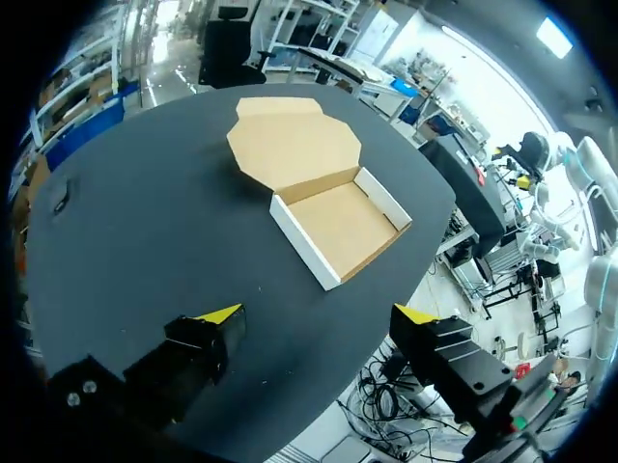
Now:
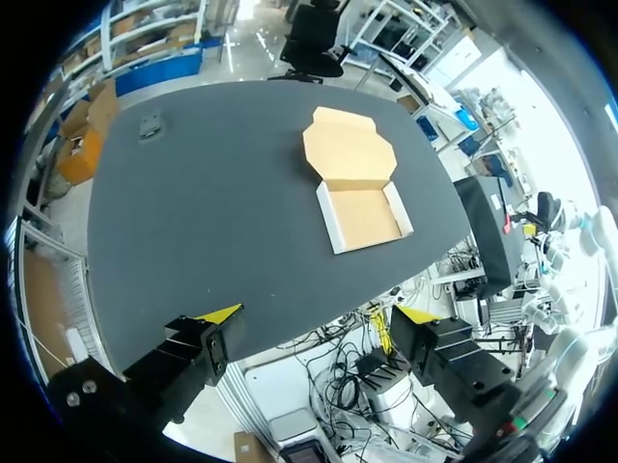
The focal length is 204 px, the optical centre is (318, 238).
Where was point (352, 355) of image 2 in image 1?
[375, 366]
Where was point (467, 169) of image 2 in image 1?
[415, 137]
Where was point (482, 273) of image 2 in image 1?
[472, 232]
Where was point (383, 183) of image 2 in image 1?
[353, 172]
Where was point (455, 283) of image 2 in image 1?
[446, 251]
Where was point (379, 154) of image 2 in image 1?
[336, 139]
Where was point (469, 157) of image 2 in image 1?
[414, 126]
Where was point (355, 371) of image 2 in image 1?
[384, 380]
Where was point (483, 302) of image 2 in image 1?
[481, 259]
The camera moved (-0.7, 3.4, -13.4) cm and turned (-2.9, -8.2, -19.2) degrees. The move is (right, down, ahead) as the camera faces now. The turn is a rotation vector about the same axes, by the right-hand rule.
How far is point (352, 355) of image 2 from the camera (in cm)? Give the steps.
In image 1: (375, 366)
Lens distortion: too large to triangulate
Estimated depth ≈ 101.1 cm
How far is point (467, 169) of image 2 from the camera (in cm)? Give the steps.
In image 1: (415, 137)
Lens distortion: too large to triangulate
Estimated depth ≈ 262.3 cm
